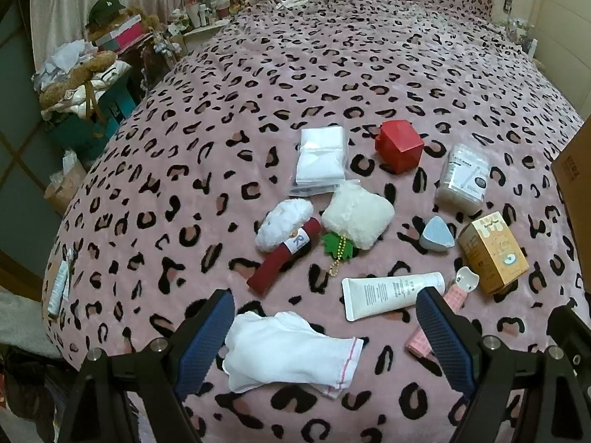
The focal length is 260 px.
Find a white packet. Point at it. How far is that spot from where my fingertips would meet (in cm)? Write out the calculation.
Where the fingertips would meet: at (325, 286), depth ~ 13.1 cm
White packet: at (322, 161), depth ~ 30.3 cm
Forward = object depth - fingertip depth = 30.3 - 13.1 = 17.2 cm
Right of the fingertips ~ -0.3 cm
Down from the fingertips ~ -10.6 cm
Total distance = sqrt(forward**2 + right**2 + down**2) = sqrt(17.2**2 + (-0.3)**2 + (-10.6)**2) = 20.2 cm
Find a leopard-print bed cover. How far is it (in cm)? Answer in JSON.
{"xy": [374, 67], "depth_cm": 48.5}
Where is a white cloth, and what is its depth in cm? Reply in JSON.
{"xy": [287, 352], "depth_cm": 19.1}
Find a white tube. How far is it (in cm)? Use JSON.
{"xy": [391, 289], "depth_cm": 24.1}
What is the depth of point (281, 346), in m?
0.195
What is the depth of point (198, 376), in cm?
6.8
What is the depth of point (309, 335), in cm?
20.7
